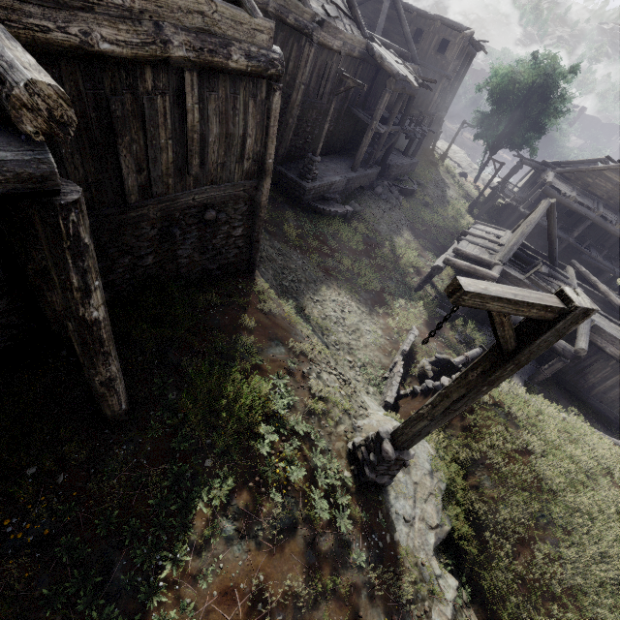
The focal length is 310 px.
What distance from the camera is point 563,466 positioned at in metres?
6.96

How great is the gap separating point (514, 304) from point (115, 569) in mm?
5799

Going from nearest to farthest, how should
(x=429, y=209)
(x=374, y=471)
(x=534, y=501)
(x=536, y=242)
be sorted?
(x=374, y=471)
(x=534, y=501)
(x=429, y=209)
(x=536, y=242)

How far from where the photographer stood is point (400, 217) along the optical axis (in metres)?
21.8

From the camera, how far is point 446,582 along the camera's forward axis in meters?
5.38

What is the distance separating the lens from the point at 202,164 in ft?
20.1

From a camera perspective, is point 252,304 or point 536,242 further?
point 536,242

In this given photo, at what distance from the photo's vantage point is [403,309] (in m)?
15.0

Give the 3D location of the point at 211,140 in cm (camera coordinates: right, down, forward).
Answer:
(-188, -323, 591)

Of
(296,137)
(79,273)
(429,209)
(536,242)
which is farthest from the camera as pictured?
(536,242)

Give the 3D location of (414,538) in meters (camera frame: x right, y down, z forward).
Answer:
(1.91, 4.19, 5.70)

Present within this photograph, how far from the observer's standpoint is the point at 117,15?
12.8 ft

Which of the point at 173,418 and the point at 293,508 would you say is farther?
the point at 173,418

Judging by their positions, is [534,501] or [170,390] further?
[534,501]

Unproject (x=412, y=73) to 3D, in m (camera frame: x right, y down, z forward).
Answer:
(5.82, -13.49, 17.66)

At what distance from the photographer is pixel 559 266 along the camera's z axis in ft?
70.8

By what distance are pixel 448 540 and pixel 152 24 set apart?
10.3 meters

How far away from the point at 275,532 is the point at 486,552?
443 centimetres

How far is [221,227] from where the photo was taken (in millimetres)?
7617

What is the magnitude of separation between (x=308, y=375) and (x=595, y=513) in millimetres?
6540

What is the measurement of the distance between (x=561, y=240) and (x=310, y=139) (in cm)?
2582

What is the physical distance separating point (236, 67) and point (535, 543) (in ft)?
34.2

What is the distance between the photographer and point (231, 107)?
5.80 metres
